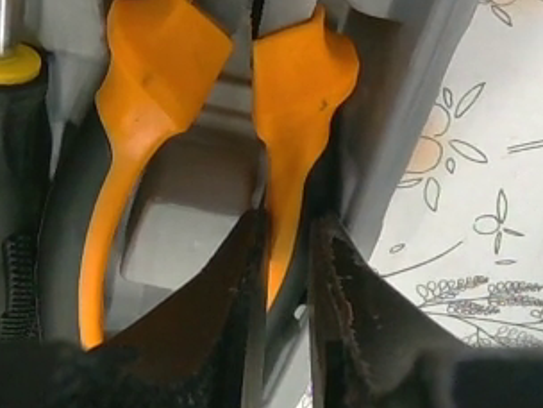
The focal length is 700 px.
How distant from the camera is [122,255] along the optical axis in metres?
0.150

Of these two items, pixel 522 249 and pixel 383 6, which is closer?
pixel 383 6

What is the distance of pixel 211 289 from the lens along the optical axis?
0.101 meters

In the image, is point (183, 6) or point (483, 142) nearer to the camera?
point (183, 6)

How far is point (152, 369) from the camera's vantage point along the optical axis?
0.072 meters

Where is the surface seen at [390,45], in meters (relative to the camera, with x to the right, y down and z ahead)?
(0.022, -0.029, 0.125)

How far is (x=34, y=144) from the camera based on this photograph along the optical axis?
0.456 feet

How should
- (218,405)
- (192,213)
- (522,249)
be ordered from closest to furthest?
(218,405), (192,213), (522,249)

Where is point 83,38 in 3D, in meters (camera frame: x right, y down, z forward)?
(-0.035, -0.031, 0.130)

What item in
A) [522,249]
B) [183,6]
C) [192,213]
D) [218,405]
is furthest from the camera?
[522,249]

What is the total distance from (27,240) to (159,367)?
85 mm

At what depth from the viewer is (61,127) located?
0.143 metres

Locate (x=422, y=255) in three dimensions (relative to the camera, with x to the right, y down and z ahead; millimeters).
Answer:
(39, 13, 184)

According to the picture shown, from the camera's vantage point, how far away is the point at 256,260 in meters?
0.118

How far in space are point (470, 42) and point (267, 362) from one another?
3.32 inches

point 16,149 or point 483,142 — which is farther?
point 483,142

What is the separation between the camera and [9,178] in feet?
0.455

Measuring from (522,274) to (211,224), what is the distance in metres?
0.093

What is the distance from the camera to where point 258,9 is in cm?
12.1

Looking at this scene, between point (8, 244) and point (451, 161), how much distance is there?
10.0 centimetres

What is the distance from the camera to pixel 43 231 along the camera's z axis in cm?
14.4

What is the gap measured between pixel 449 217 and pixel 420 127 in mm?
51

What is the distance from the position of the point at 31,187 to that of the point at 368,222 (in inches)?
2.70
